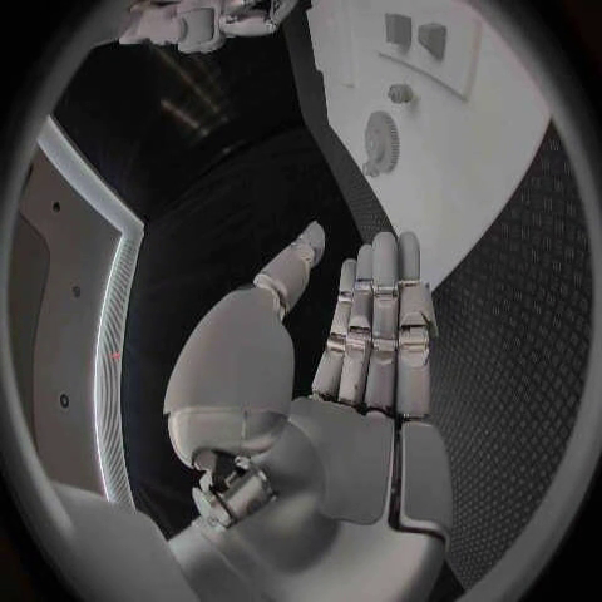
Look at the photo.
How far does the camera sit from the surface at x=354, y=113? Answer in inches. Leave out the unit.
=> 7.8
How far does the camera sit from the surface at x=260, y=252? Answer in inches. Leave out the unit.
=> 33.3
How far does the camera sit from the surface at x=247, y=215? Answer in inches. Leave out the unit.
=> 36.0
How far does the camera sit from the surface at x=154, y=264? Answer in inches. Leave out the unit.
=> 39.9
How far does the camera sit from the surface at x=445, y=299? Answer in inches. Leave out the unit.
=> 5.8
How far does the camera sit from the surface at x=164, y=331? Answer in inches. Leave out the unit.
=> 33.9
